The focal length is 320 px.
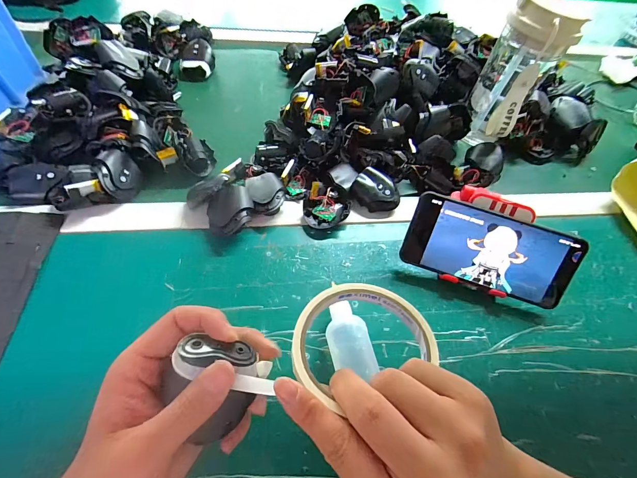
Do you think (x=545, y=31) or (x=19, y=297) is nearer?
(x=19, y=297)

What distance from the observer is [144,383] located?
0.183m

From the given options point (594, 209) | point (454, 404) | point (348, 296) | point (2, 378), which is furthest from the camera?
point (594, 209)

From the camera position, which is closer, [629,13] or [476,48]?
[476,48]

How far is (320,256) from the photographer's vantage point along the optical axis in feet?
1.165

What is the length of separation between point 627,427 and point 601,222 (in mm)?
245

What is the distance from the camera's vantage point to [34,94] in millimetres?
397

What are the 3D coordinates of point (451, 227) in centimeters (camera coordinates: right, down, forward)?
(13.5, -1.2, 32.4)

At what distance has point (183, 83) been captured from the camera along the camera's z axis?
1.742ft

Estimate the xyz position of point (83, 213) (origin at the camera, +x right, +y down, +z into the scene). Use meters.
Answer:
(-0.258, -0.028, 0.357)

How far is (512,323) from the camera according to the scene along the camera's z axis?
13.08 inches

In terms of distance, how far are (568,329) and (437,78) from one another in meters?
0.380

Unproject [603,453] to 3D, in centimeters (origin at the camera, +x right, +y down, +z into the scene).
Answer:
(24.8, 18.6, 28.3)

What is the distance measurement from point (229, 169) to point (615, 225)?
491 millimetres

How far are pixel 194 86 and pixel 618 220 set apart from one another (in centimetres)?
64.4

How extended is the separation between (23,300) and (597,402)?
21.20 inches

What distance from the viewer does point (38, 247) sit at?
32.9 cm

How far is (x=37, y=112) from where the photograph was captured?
1.299 feet

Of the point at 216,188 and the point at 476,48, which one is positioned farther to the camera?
the point at 476,48

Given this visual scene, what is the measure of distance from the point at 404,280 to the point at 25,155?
465 mm

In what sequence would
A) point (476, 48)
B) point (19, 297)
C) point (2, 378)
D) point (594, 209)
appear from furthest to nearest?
point (476, 48)
point (594, 209)
point (19, 297)
point (2, 378)

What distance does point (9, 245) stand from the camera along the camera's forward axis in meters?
0.325

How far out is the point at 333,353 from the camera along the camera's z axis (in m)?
0.287
